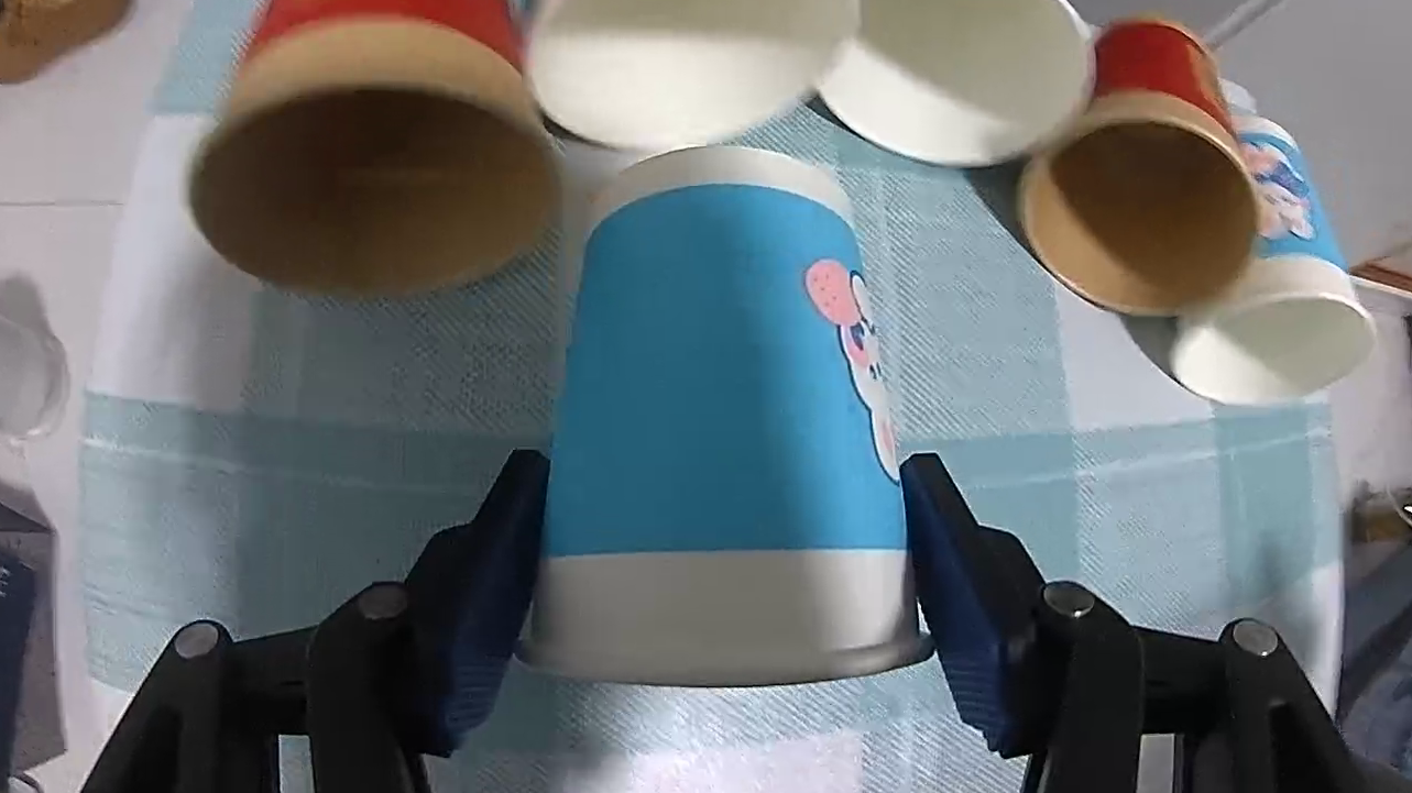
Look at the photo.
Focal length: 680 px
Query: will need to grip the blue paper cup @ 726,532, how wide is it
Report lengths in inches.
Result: 2.0 inches.
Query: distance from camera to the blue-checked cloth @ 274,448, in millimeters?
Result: 124 millimeters.
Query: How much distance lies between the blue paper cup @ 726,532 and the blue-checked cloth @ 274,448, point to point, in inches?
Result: 4.3 inches.
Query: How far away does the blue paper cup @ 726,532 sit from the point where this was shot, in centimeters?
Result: 8.2 centimeters.
